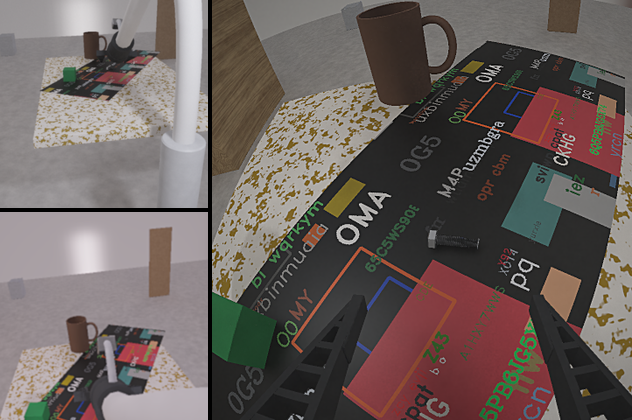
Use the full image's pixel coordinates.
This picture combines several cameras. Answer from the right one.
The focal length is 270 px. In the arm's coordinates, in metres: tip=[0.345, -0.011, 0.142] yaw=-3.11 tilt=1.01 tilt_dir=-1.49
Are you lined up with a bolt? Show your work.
Bolt: at (450, 240)
Spot straight below the gripper: (454, 324)
Offset right in the image ≈ -0.001 m
Offset up in the image ≈ 0.058 m
Image right, in the arm's axes = (cos(yaw), sin(yaw)) = (cos(-3.11), sin(-3.11)) = (-1.000, -0.032)
Image up, in the arm's axes = (-sin(yaw), cos(yaw)) = (0.032, -1.000)
Move = offset right * image right + offset up * image up = -0.001 * (-1.000, -0.032) + 0.058 * (0.032, -1.000) = (0.003, -0.058) m
Goal = tip + move = (0.345, -0.011) + (0.003, -0.058) = (0.348, -0.069) m
Distance to move = sqrt(0.003^2 + (-0.058)^2) = 0.058 m
Lined up (within 0.02 m)? 0.058 >= 0.02, so no
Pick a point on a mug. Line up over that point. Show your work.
Mug: at (401, 51)
Spot straight below the gripper: (454, 324)
Offset right in the image ≈ -0.046 m
Offset up in the image ≈ 0.252 m
Image right, in the arm's axes = (cos(yaw), sin(yaw)) = (cos(-3.11), sin(-3.11)) = (-1.000, -0.032)
Image up, in the arm's axes = (-sin(yaw), cos(yaw)) = (0.032, -1.000)
Move = offset right * image right + offset up * image up = -0.046 * (-1.000, -0.032) + 0.252 * (0.032, -1.000) = (0.054, -0.251) m
Goal = tip + move = (0.345, -0.011) + (0.054, -0.251) = (0.399, -0.262) m
Distance to move = sqrt(0.054^2 + (-0.251)^2) = 0.257 m
Lined up to begin with (within 0.02 m)? 0.257 >= 0.02, so no
